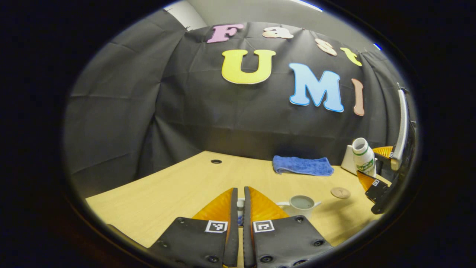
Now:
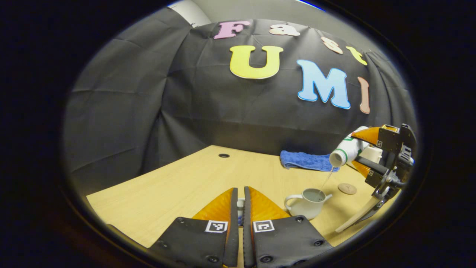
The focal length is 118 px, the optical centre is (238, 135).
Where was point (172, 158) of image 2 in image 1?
[166, 164]
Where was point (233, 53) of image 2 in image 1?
[225, 58]
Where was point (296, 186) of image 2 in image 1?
[288, 192]
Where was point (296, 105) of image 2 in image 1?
[288, 109]
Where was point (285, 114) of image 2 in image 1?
[277, 119]
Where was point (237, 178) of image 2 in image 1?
[230, 183]
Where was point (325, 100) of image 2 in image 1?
[317, 104]
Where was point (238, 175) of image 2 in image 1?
[231, 180]
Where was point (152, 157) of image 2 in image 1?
[147, 162]
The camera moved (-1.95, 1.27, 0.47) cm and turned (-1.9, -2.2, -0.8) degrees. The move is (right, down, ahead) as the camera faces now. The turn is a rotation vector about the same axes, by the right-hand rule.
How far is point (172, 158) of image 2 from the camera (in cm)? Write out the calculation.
Same point in image 1: (166, 164)
Lens distortion: too large to triangulate
Depth by eye: about 78.9 cm
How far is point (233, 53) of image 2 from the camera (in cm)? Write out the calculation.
Same point in image 1: (225, 58)
Lens distortion: too large to triangulate
Depth by eye: about 62.1 cm
